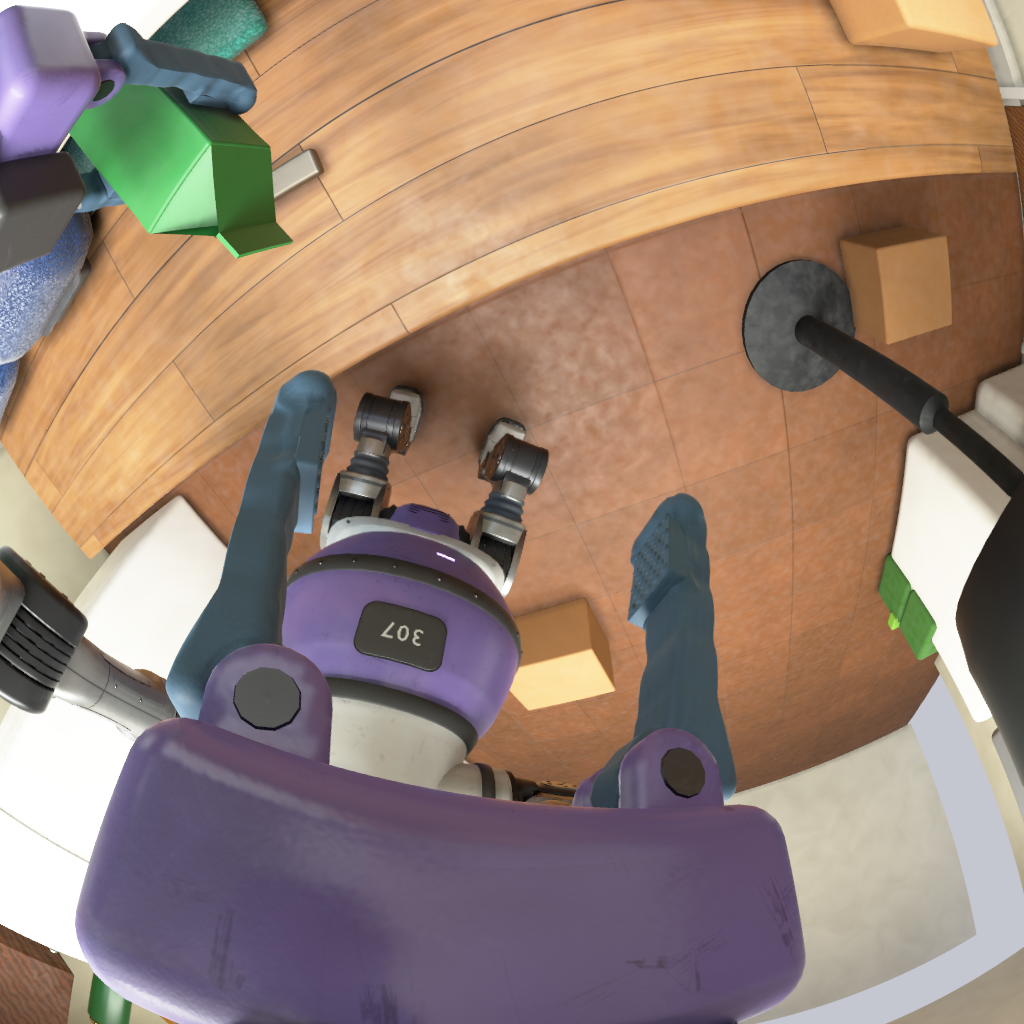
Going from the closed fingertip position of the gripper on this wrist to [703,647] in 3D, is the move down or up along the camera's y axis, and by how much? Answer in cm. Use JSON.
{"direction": "down", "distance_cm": 4.3}

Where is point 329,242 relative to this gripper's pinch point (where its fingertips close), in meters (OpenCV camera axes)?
(-0.228, -0.330, 0.338)

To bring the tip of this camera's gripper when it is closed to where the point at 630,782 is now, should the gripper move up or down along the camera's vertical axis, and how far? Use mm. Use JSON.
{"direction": "down", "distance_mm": 55}

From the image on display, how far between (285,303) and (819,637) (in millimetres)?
2780

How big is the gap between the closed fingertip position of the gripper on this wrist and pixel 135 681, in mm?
430

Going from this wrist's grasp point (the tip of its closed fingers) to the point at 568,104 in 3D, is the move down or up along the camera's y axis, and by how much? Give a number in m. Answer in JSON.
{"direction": "up", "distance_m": 0.456}

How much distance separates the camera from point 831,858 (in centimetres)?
276.8

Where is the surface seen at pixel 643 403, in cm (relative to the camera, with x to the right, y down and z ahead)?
(40.8, -33.7, 133.9)

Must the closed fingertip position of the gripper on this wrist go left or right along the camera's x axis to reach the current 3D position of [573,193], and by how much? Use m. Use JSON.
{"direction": "right", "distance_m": 0.077}

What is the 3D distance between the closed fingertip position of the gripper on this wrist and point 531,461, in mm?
939

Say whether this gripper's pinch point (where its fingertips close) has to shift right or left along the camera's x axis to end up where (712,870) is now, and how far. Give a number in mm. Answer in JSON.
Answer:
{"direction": "right", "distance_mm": 28}

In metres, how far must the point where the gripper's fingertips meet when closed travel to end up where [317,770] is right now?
0.106

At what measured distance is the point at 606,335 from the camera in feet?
3.982

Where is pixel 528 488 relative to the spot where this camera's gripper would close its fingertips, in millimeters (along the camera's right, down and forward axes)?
(44, -44, 961)

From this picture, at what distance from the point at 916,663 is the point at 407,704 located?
3962 mm

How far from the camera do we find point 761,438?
4.555 ft

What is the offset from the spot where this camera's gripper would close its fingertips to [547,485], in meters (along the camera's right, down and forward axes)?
(0.125, -0.077, 1.399)

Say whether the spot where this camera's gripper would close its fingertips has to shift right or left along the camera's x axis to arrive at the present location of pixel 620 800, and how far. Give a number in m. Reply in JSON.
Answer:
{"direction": "right", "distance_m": 0.021}

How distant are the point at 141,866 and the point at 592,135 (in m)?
0.610

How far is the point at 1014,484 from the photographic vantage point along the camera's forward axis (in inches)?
16.85
